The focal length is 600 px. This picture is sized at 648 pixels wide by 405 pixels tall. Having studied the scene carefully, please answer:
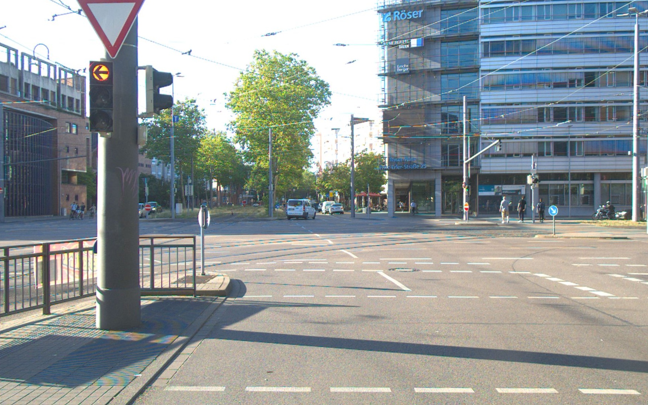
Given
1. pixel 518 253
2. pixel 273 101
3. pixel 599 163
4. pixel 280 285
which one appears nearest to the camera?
pixel 280 285

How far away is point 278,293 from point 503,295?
3.90 m

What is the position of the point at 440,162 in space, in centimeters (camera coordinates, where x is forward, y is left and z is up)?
(6270, -1231, 403)

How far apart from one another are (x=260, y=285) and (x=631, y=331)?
21.1ft

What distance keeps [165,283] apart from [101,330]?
3492mm

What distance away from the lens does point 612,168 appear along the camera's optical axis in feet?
192

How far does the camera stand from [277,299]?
9.70 meters

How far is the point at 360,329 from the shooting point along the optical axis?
7.34 metres

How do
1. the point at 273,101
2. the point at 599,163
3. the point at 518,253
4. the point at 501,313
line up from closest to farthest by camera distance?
the point at 501,313 < the point at 518,253 < the point at 599,163 < the point at 273,101

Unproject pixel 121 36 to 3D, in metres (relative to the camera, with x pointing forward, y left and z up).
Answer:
(7.30, 2.47, 1.93)

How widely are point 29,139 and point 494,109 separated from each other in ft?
177

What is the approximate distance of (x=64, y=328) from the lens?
744 cm

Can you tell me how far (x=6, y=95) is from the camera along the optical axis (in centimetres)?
7286

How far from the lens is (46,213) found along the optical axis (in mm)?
76286

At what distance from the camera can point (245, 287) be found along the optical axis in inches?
434

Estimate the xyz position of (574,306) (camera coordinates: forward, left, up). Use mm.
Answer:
(9144, -3869, -1526)

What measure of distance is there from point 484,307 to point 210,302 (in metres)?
4.22

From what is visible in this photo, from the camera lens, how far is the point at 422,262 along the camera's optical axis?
15863 mm

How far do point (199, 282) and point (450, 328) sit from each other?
518cm

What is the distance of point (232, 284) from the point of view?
1122 cm

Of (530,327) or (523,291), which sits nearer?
(530,327)

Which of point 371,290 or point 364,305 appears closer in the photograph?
point 364,305

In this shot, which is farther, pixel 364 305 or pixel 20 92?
pixel 20 92
